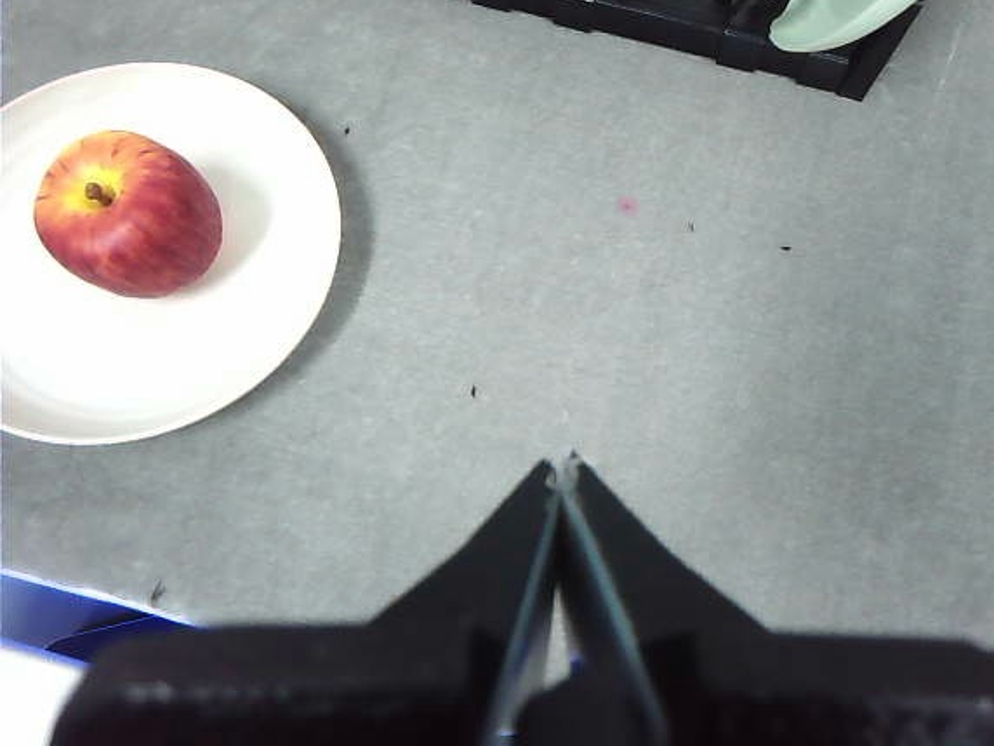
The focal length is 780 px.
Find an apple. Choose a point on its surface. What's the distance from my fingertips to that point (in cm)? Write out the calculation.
Where the fingertips would meet: pixel (569, 477), depth: about 13.4 cm
Apple: pixel (129, 219), depth: about 33.3 cm
Forward = object depth - fingertip depth = 33.3 - 13.4 = 19.9 cm
Right of the fingertips: about -18.6 cm
Down from the fingertips: about -7.1 cm
Straight-line distance = sqrt(forward^2 + right^2 + down^2) = sqrt(19.9^2 + (-18.6)^2 + (-7.1)^2) = 28.1 cm
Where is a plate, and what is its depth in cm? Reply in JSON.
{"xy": [106, 367], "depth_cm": 36.8}
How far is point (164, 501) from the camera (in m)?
0.35
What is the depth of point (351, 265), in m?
0.40
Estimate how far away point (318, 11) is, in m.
0.46
